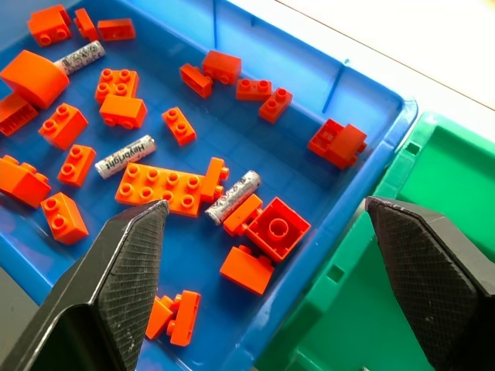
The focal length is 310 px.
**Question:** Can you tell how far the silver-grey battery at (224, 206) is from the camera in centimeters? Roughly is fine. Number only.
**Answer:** 21

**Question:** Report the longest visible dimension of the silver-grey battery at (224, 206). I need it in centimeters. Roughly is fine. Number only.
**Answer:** 5

